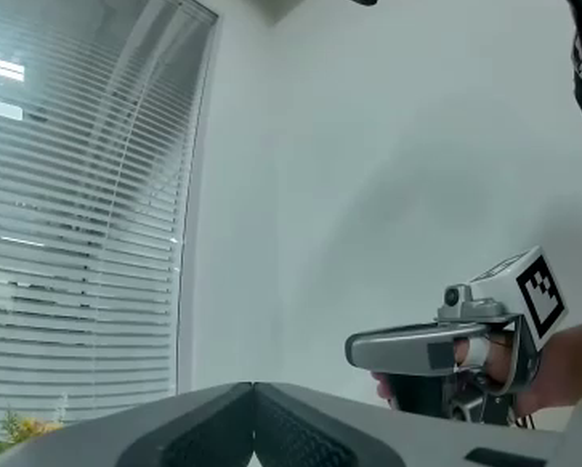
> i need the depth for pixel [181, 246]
approximately 50.4 centimeters
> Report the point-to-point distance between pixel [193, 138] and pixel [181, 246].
approximately 30.1 centimeters
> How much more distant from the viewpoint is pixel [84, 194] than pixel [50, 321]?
approximately 9.9 centimeters
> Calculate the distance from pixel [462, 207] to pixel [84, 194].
approximately 75.6 centimeters
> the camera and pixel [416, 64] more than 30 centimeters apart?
yes
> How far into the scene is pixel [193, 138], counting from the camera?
approximately 60.2 centimeters
